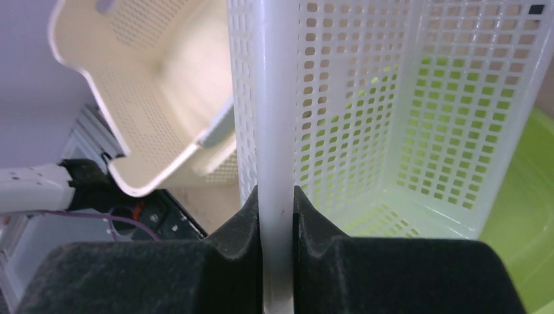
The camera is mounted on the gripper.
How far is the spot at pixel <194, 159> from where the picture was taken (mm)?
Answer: Roughly 311 mm.
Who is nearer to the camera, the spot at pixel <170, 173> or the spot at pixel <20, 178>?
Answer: It's the spot at pixel <170, 173>.
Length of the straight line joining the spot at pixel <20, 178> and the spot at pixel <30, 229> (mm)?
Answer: approx 501 mm
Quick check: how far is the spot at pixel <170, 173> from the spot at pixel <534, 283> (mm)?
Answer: 403 mm
